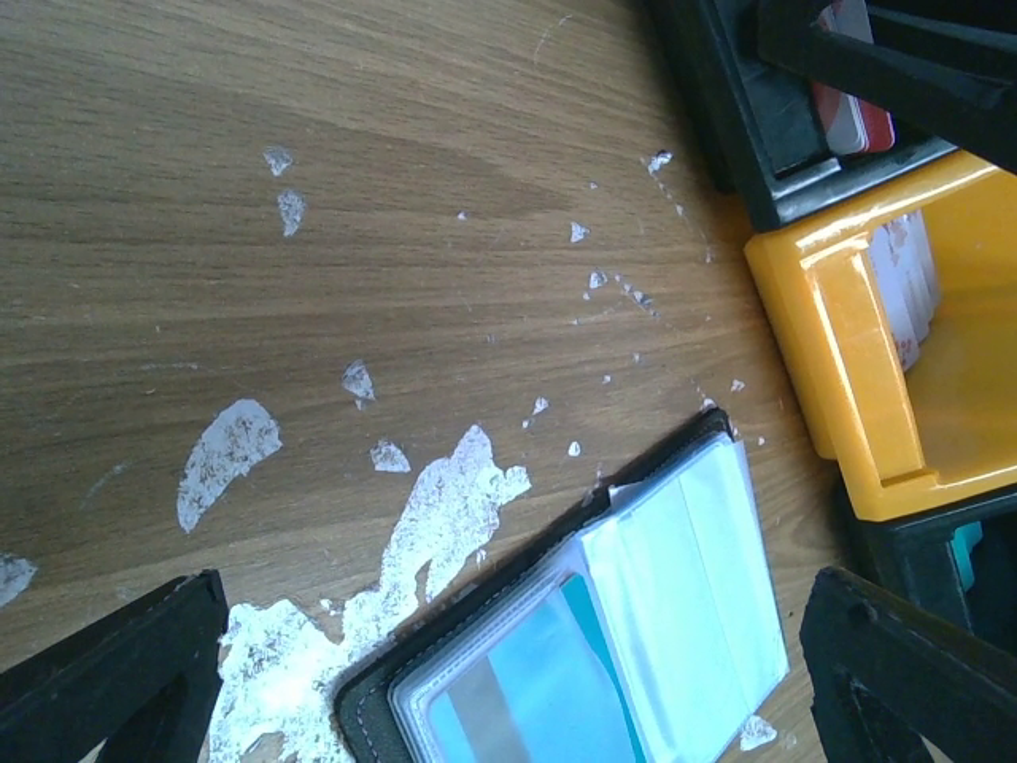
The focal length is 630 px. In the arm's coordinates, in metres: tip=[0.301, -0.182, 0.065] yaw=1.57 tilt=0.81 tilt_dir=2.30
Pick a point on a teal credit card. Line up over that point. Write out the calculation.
Teal credit card: at (537, 700)
Where the gripper would land: (356, 555)
Offset right in the image: about 0.043 m
Offset up in the image: about -0.040 m
Image right, in the arm's axes = (cos(yaw), sin(yaw)) = (cos(1.57), sin(1.57)) = (0.001, 1.000)
Image up, in the arm's axes = (-sin(yaw), cos(yaw)) = (-1.000, 0.001)
Move = offset right * image right + offset up * image up = 0.043 * (0.001, 1.000) + (-0.040) * (-1.000, 0.001) = (0.040, 0.043) m
Target = tip + move = (0.301, -0.182) + (0.040, 0.043) = (0.341, -0.139) m
Length of the move = sqrt(0.040^2 + 0.043^2) = 0.059 m
Lined up already (within 0.02 m)? 0.059 >= 0.02, so no
